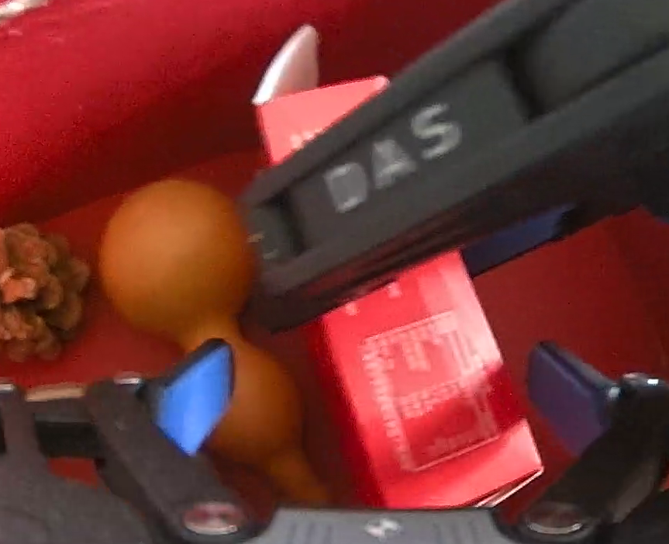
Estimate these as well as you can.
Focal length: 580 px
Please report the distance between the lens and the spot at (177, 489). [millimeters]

71 millimeters

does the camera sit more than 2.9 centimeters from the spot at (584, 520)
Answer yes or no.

yes

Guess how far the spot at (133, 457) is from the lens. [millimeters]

79 millimeters

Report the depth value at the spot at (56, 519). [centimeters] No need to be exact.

6 centimeters

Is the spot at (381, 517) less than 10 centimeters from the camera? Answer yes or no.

yes

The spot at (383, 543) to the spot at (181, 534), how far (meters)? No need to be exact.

0.02 meters

